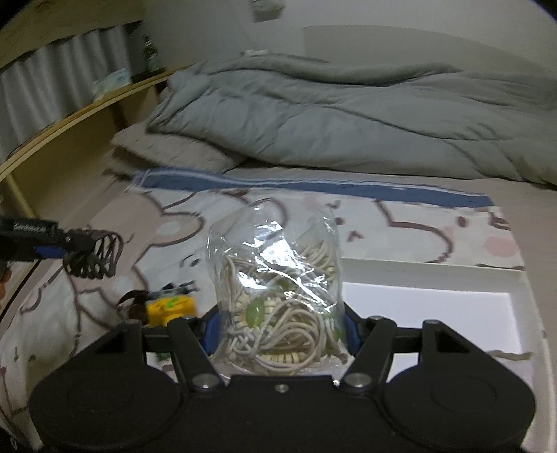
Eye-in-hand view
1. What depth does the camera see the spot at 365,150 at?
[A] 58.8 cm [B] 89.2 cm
[A] 58.8 cm
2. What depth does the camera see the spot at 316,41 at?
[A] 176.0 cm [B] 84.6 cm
[B] 84.6 cm
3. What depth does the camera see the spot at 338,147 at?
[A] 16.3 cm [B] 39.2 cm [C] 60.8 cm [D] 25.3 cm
[C] 60.8 cm
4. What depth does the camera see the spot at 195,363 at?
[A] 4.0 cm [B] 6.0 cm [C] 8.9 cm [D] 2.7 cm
[B] 6.0 cm
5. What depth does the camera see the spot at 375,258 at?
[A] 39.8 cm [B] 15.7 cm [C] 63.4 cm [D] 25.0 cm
[A] 39.8 cm
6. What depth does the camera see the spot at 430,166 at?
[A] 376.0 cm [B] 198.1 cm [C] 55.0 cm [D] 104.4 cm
[C] 55.0 cm
